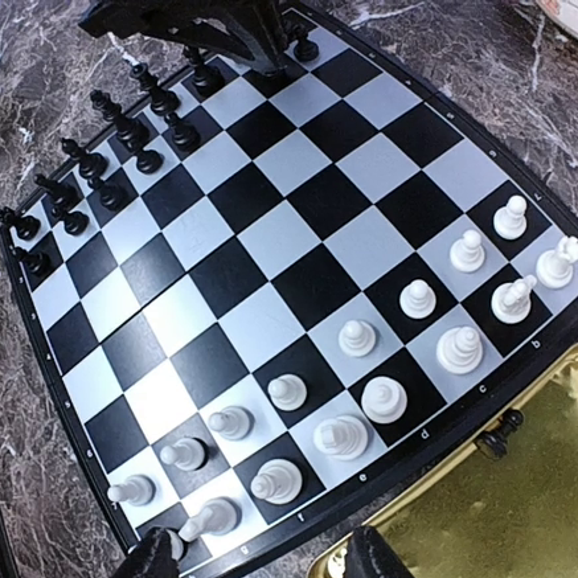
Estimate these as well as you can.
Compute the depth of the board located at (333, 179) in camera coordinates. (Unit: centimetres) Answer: ~22.0 cm
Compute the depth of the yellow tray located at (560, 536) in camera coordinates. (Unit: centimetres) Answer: ~15.8 cm
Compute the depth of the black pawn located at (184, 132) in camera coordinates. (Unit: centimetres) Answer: ~25.3 cm
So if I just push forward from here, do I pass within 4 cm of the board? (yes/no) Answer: no
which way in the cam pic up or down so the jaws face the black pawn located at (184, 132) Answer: up
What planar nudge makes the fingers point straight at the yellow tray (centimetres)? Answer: right 13.6 cm, then down 7.0 cm
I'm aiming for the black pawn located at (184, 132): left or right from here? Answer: left
